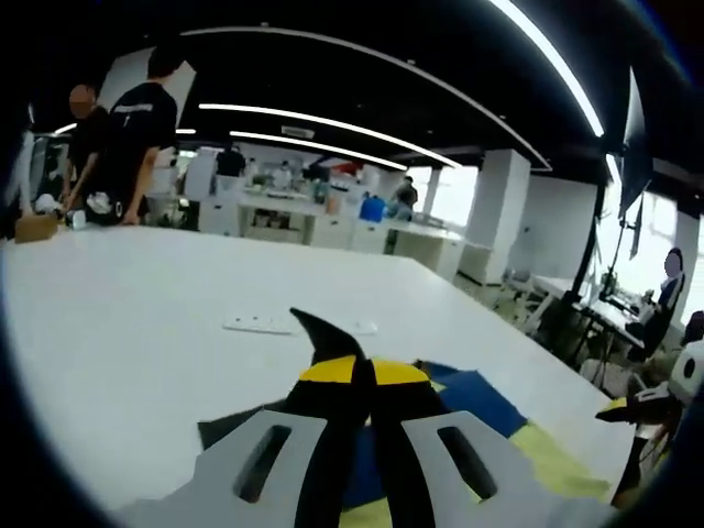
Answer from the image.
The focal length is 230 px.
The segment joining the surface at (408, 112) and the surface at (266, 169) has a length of 333.0 cm.
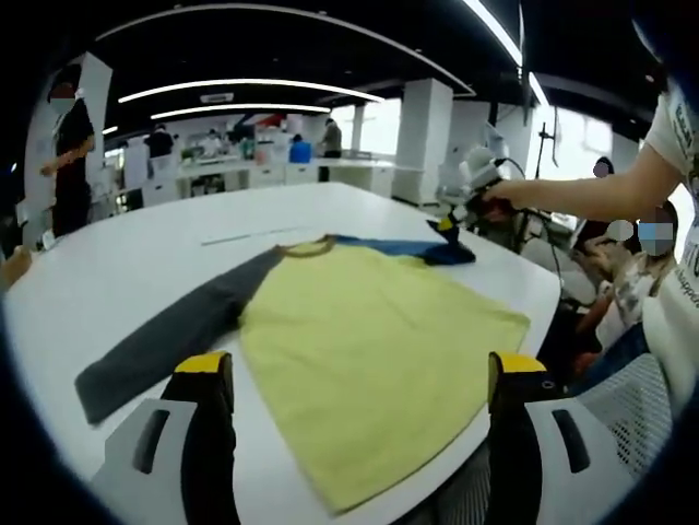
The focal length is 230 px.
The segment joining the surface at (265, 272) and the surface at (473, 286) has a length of 37.8 cm.
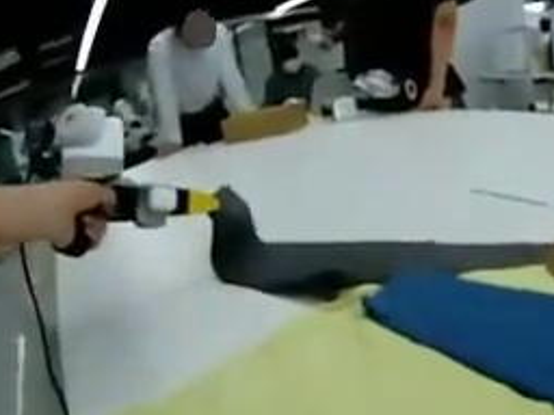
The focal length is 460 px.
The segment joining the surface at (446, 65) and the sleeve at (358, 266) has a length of 112.2 cm.
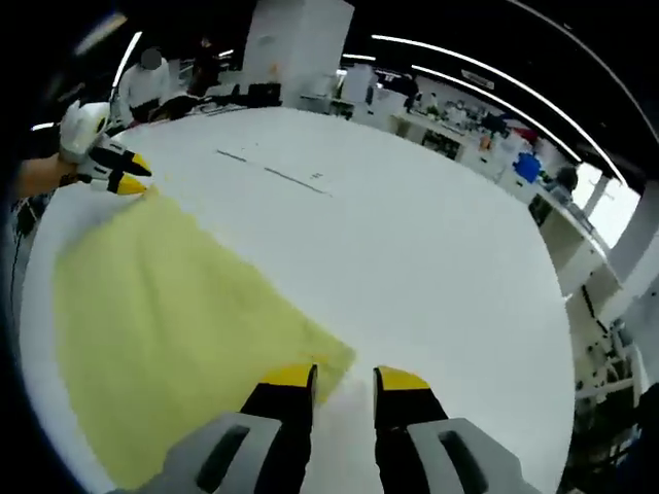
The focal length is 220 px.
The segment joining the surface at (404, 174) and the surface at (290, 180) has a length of 23.6 cm.
